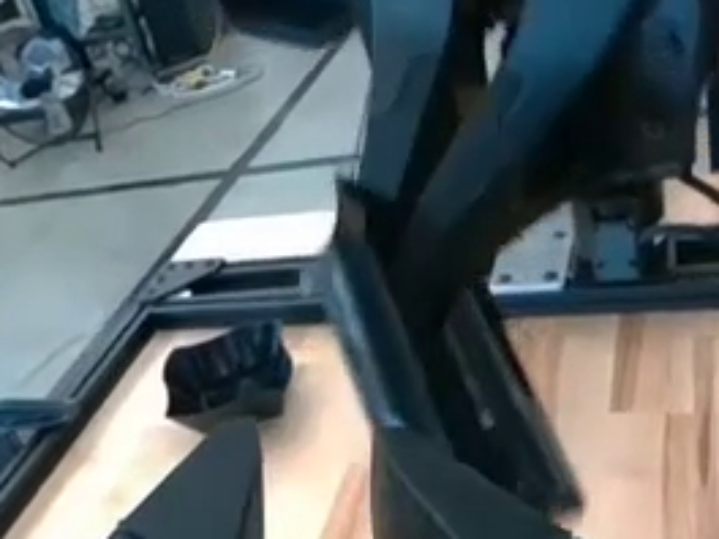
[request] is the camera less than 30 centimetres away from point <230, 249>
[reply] No.
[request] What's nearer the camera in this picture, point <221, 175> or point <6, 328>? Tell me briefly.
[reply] It looks like point <6, 328> is nearer.
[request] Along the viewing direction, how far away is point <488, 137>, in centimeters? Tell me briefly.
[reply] Approximately 16.9 centimetres.
